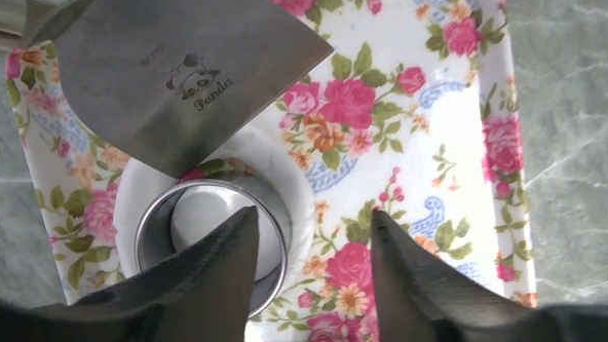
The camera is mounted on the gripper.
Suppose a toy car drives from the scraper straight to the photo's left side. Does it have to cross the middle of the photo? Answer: no
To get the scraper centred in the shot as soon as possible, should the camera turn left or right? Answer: left
